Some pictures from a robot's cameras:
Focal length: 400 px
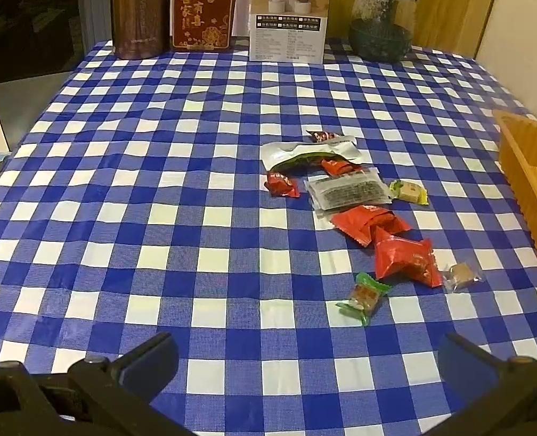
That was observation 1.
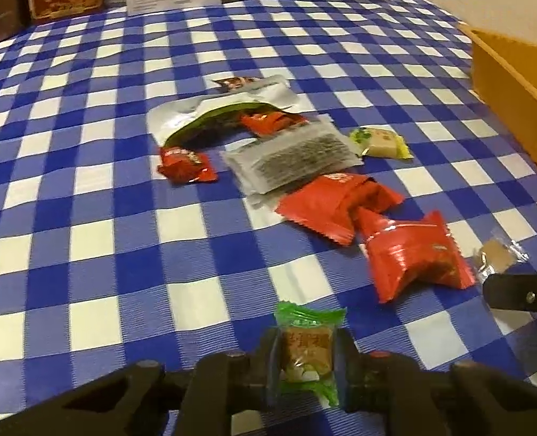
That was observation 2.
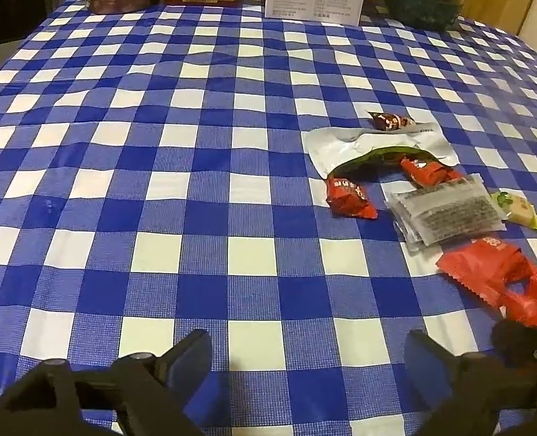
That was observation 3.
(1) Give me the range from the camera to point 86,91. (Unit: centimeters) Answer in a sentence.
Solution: The distance between the camera and point 86,91 comes out to 33.4 cm.
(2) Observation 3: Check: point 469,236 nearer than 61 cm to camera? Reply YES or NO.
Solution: YES
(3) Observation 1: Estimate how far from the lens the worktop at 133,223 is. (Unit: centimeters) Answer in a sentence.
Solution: Looking through the camera, the worktop at 133,223 is about 38.0 cm away.
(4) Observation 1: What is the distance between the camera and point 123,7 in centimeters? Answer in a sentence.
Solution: Seen from the camera, point 123,7 lies at a depth of 60.5 cm.
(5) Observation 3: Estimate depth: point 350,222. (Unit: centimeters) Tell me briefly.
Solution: Looking through the camera, point 350,222 is about 25.6 cm away.
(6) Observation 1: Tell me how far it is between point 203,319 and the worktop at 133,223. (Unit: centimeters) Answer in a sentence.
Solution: A straight line from point 203,319 to the worktop at 133,223 would be 13.3 cm long.
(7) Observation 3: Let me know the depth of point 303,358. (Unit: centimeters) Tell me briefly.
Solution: Along the camera's viewing axis, point 303,358 is 18.8 cm out.
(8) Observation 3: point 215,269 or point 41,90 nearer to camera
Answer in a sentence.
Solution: Checking point 215,269 against point 41,90, the one with less depth is point 215,269.
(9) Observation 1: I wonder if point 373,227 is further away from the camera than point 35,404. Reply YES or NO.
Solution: YES
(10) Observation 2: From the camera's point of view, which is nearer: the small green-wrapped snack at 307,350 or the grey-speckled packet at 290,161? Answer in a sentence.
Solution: Comparing the small green-wrapped snack at 307,350 with the grey-speckled packet at 290,161, the nearer to the camera is the small green-wrapped snack.
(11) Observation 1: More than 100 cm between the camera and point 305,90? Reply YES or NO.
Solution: NO
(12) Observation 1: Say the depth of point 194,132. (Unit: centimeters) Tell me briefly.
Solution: Point 194,132 has a depth from the camera of 50.1 cm.
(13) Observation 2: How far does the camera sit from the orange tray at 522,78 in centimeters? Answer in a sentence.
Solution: The distance from the camera to the orange tray at 522,78 is 27.8 cm.
